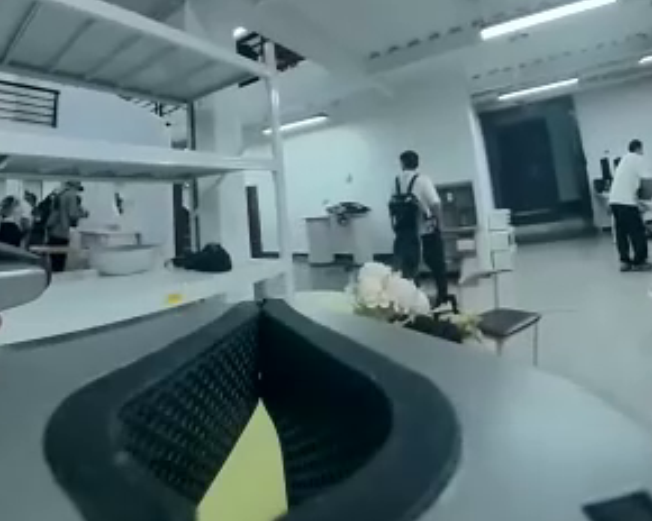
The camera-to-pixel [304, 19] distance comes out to 2.44 metres.
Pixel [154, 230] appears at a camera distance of 3.71 metres.
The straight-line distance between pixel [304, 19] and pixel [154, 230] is 2.88 metres.
